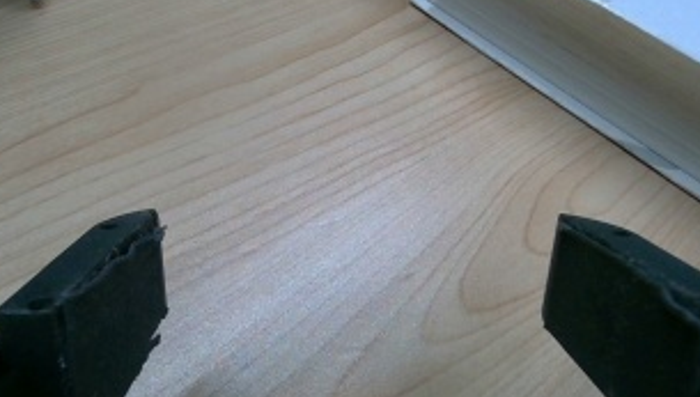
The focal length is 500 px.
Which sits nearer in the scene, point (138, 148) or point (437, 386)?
point (437, 386)

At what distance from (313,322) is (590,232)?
0.219 ft

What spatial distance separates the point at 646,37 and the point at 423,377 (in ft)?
0.403

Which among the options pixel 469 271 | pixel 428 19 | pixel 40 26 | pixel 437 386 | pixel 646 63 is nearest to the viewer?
pixel 437 386

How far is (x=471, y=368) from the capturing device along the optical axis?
12.0 cm

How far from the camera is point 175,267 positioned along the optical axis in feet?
0.421

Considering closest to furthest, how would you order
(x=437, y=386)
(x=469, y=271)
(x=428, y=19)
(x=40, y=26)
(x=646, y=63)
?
(x=437, y=386) < (x=469, y=271) < (x=646, y=63) < (x=40, y=26) < (x=428, y=19)

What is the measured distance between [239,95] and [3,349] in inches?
5.24

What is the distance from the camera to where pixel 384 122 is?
176 mm

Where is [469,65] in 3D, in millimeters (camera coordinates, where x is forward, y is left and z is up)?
(205, -47, 53)

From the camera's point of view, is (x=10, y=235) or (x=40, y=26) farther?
(x=40, y=26)

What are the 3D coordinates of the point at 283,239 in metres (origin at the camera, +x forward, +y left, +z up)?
(0.139, 0.019, -0.012)

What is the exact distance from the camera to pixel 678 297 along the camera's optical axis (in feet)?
0.225

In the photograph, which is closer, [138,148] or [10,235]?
[10,235]

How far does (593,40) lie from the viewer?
0.173 metres

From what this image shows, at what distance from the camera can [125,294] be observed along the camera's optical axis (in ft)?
0.239

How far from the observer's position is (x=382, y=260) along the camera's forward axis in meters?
0.138

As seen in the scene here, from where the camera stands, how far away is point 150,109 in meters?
0.167

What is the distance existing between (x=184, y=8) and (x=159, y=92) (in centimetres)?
5.9

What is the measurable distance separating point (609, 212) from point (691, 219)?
2.6cm

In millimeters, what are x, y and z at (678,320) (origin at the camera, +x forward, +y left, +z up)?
(67, -42, -16)

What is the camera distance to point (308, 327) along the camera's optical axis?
0.122 meters

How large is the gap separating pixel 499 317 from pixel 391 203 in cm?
4.5
